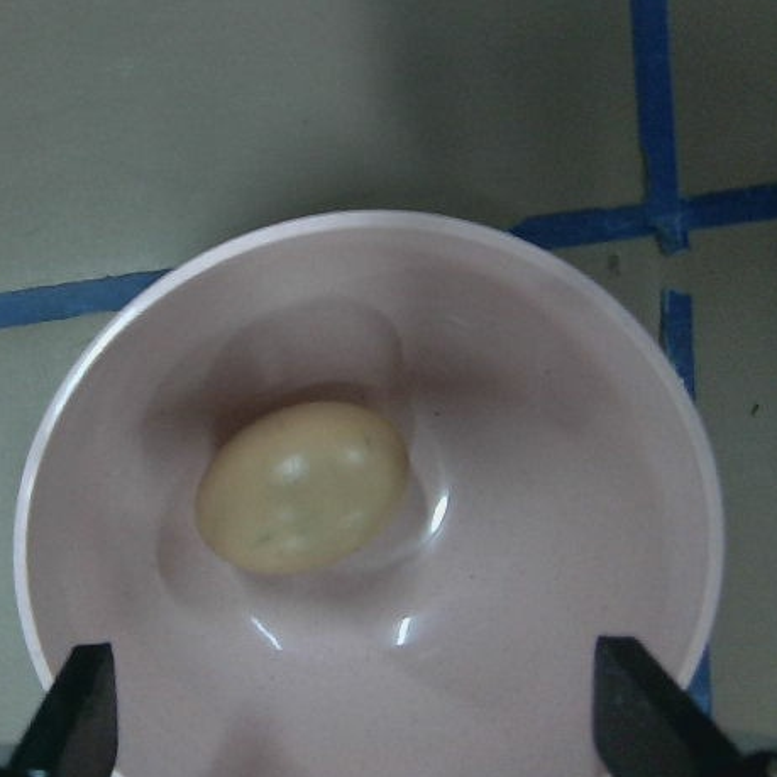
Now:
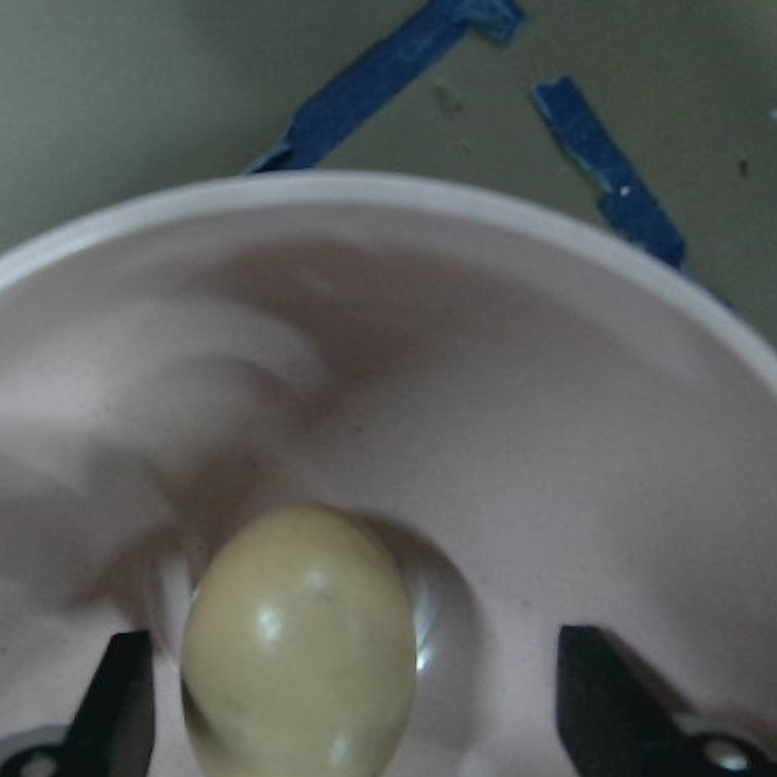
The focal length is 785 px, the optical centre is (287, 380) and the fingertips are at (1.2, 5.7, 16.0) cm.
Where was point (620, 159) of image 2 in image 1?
[689, 361]
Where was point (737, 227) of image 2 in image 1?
[731, 442]
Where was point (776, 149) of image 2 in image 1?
out of view
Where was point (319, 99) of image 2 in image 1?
[543, 219]
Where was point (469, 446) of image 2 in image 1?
[497, 460]
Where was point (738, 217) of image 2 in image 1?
[735, 437]
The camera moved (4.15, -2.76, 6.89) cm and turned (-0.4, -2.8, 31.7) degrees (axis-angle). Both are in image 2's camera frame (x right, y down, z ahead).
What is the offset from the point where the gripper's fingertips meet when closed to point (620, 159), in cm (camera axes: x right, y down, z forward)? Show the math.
In image 1: (689, 361)
Lens distortion: small
Without the rotation = (689, 361) rotated by (0.4, 2.8, -31.7) degrees = (663, 131)
Shift in x = 663 - 620 = 43 px
Pixels from centre = 663 - 287 = 376 px
Depth = (focal length × move right - pixels from centre × move ahead) / shift = (785 × 4.15 - 376 × 6.89) / 43 = (3257.75 - 2590.64) / 43 = 667.11 / 43 = 15.5 cm
Right of the camera = (x - centre x) × depth / focal length = (620 - 287) × 15.5 / 785 = 6.6 cm
Down from the camera = (y - centre y) × depth / focal length = (159 - 380) × 15.5 / 785 = -4.4 cm
From the fingertips = (right, down, depth) - fingertips = (6.6, -4.4, 15.5) - (1.2, 5.7, 16.0) = (5.4, -10.1, -0.5) cm
Between the fingers? no
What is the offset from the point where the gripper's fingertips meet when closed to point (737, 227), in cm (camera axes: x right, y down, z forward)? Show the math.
In image 1: (731, 442)
Lens distortion: small
Without the rotation = (731, 442) rotated by (0.4, 2.8, -31.7) degrees = (745, 178)
Shift in y = 178 - 227 = -49 px
Pixels from centre = 178 - 380 = -202 px
Depth = (focal length × move down - pixels from centre × move ahead) / shift = (785 × (-2.76) - (-202) × 6.89) / (-49) = (-2166.6 - (-1391.78)) / (-49) = -774.82 / (-49) = 15.8 cm
Right of the camera = (x - centre x) × depth / focal length = (737 - 287) × 15.8 / 785 = 9.1 cm
Down from the camera = (y - centre y) × depth / focal length = (227 - 380) × 15.8 / 785 = -3.1 cm
From the fingertips = (right, down, depth) - fingertips = (9.1, -3.1, 15.8) - (1.2, 5.7, 16.0) = (7.9, -8.8, -0.2) cm
Between the fingers? no
